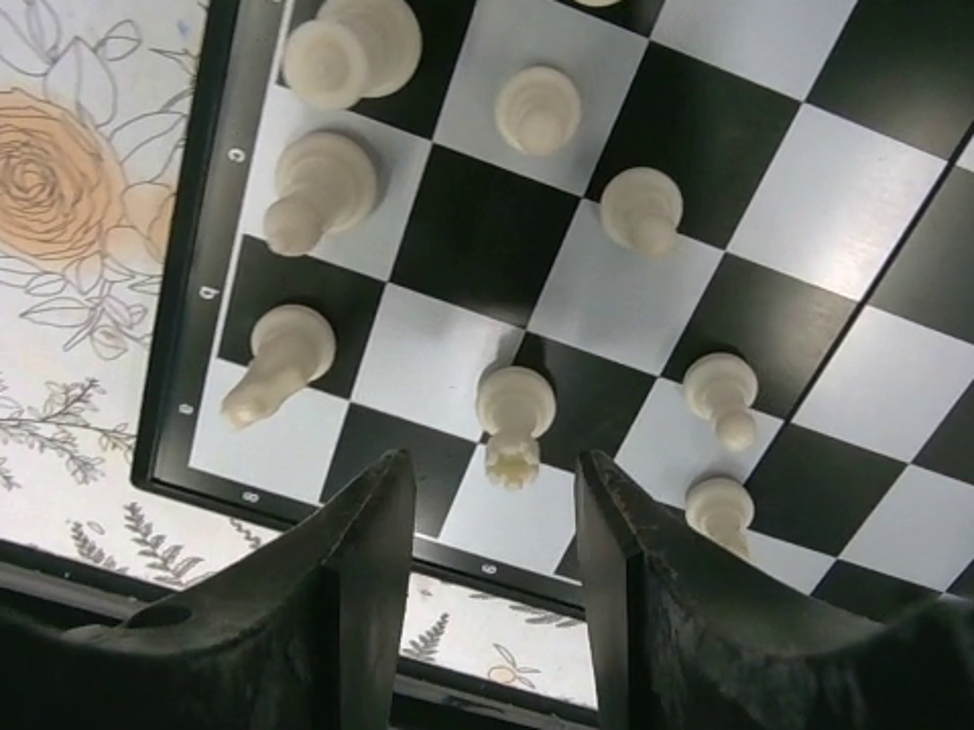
Right now, the board at column 877, row 74 is 10cm from the gripper tips.
